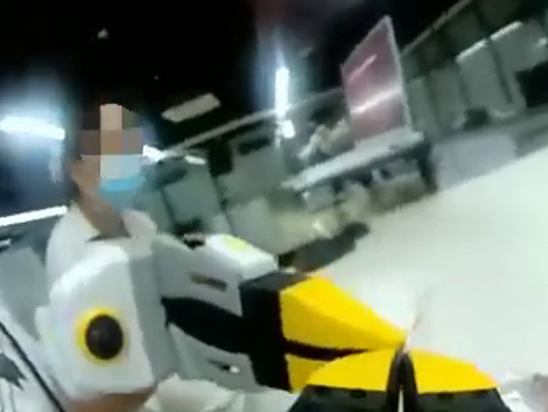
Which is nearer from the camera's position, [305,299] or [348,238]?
[305,299]

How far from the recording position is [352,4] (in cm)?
62.1

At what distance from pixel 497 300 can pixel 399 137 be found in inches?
17.81

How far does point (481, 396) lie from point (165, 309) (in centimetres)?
13.8

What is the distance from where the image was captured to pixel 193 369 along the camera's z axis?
0.163 meters

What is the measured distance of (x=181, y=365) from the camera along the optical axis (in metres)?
0.165

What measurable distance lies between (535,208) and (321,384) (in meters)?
0.439

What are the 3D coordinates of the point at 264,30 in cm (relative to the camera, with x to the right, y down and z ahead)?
(-5.6, -48.3, 90.0)

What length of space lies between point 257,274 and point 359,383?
5.9cm

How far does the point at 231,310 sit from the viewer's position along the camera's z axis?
0.136 metres

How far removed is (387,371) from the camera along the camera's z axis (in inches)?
3.62

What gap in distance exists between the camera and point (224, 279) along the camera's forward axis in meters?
0.134

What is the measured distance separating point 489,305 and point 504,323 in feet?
0.109

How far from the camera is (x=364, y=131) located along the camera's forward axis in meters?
0.827

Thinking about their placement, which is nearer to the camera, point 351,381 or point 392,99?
point 351,381

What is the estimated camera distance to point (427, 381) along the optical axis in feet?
0.269

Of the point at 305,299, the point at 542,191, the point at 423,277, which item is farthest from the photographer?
the point at 542,191

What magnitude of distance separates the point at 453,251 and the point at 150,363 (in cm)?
36.0

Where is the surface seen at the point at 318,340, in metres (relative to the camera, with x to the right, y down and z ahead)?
(0.014, 0.048, 0.118)

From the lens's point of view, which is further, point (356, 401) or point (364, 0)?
point (364, 0)

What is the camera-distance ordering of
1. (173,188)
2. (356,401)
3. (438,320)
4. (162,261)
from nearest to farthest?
(356,401), (162,261), (438,320), (173,188)

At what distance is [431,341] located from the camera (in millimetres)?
236

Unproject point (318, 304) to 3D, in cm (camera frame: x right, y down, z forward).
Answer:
(1.4, 3.4, 11.6)
